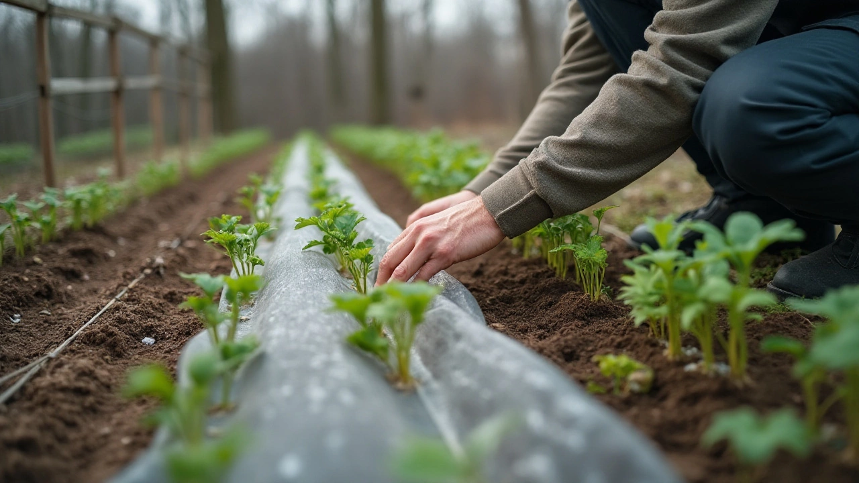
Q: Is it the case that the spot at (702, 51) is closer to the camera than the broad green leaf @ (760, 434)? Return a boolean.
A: False
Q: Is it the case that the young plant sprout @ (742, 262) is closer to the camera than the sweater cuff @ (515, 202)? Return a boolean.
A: True
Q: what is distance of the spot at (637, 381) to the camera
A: 86.7 centimetres.
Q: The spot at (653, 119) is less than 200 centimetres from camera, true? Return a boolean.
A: True
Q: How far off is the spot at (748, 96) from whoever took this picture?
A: 97.0 centimetres from the camera.
